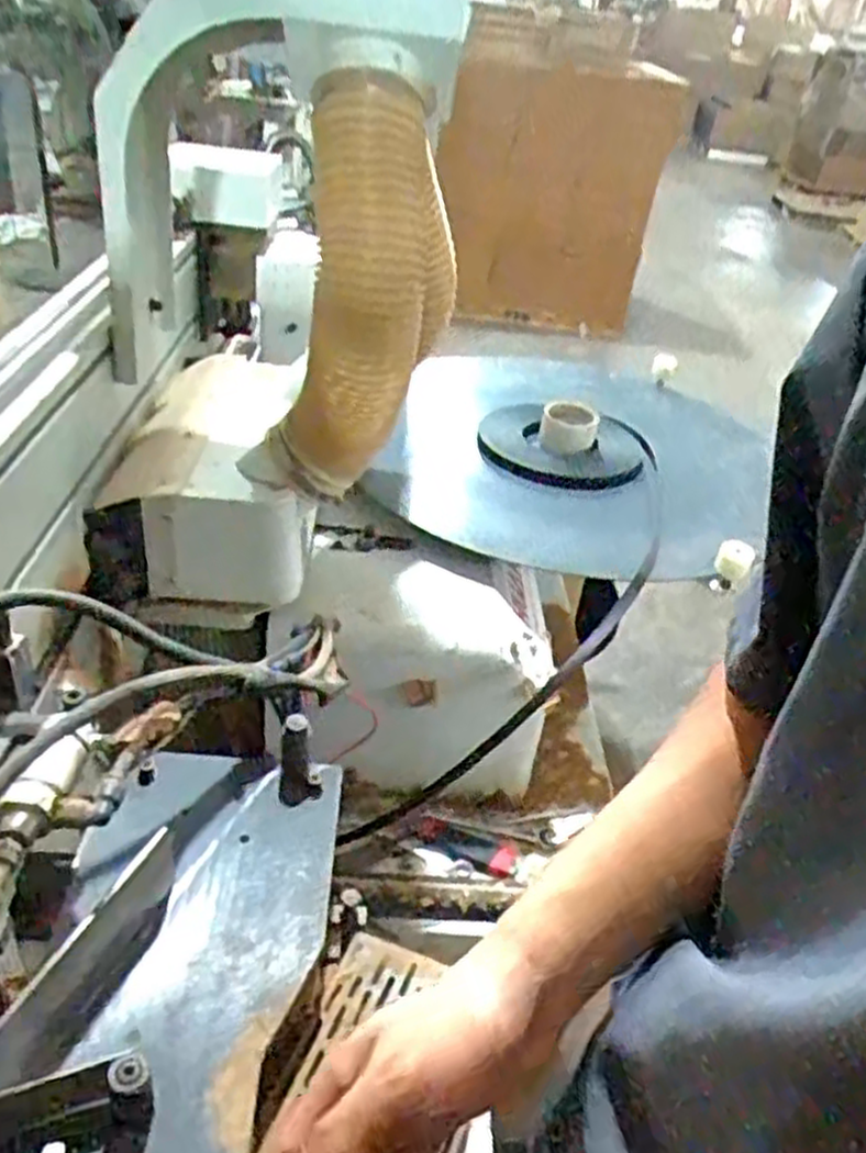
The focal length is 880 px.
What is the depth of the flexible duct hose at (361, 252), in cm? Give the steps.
Endpoints: (393, 75), (341, 496)
Actual size: about 41.7 cm
Size in pixels = sqrt((393 - 341)^2 + (496 - 75)^2) = 424 px
Depth = focal length * actual size / size in pixels = 880 * 41.7 / 424 = 86.5 cm
